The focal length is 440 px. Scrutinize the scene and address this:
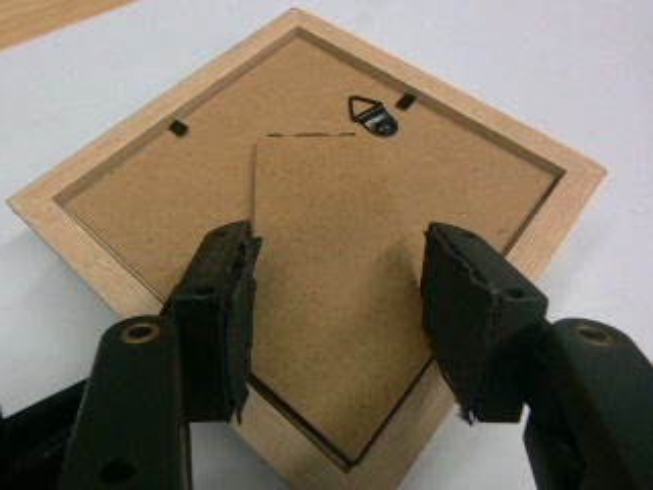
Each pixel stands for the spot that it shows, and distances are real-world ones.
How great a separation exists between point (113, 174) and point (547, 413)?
113 millimetres

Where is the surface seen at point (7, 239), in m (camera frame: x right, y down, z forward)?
(-0.108, -0.002, 0.142)

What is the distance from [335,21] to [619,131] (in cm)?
13.0

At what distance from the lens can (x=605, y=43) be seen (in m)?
0.211

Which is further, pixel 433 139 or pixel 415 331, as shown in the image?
pixel 433 139

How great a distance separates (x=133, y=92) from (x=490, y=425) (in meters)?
0.178

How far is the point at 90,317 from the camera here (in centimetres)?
13.1

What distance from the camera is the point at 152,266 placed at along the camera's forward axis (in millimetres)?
101

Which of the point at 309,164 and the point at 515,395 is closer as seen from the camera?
the point at 515,395

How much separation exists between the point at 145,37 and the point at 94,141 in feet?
0.348

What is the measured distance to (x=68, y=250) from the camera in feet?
0.324

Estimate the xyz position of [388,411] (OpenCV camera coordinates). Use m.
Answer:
(0.012, 0.032, 0.086)

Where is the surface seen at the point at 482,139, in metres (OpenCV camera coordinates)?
(0.045, -0.030, 0.130)

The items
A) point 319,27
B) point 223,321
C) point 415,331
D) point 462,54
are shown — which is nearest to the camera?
point 223,321

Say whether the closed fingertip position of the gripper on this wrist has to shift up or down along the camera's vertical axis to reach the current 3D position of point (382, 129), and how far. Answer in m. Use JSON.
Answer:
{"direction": "up", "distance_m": 0.036}

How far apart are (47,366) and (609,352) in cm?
13.5

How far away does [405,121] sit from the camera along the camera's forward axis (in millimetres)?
133

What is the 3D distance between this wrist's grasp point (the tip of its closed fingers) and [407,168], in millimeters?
31

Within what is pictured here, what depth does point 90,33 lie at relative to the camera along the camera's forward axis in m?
0.199

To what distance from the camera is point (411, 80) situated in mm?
139

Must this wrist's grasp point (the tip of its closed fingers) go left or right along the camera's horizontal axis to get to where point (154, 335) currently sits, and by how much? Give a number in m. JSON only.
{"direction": "left", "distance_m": 0.028}

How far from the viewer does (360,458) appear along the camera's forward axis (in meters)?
0.082

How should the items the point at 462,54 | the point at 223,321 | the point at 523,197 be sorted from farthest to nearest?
1. the point at 462,54
2. the point at 523,197
3. the point at 223,321

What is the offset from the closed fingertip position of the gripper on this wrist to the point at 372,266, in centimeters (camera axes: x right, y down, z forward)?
(0.8, 0.3, -1.0)

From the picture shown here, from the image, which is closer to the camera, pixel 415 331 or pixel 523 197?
pixel 415 331

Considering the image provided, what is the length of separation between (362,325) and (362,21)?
0.558ft

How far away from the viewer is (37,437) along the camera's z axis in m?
0.059
